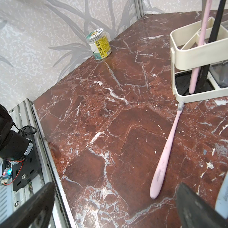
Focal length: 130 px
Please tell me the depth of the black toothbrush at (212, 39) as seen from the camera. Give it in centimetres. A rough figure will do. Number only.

21

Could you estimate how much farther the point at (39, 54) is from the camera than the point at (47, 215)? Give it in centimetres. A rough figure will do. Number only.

47

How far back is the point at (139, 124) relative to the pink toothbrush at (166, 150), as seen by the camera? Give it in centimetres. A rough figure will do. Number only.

6

